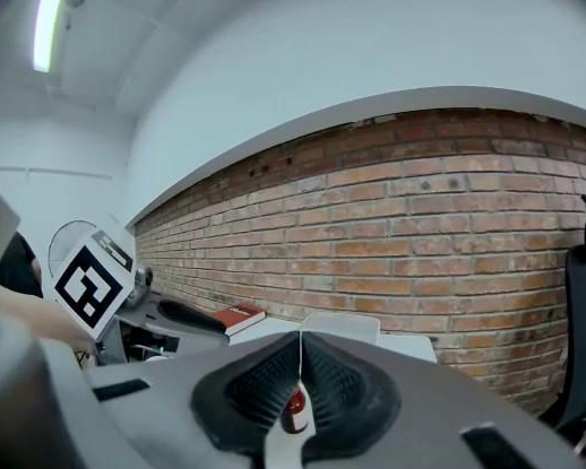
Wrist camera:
Along the optical axis, the spot at (261, 257) is offset behind the spot at (277, 144) by 95mm.
Along the optical axis, the spot at (348, 275) is offset behind the spot at (427, 255) by 114mm.
The estimated depth of the spot at (389, 191) from the camera is 443mm.
The spot at (381, 176) has a depth from the camera of 454mm.
The depth at the spot at (441, 267) is 367mm.
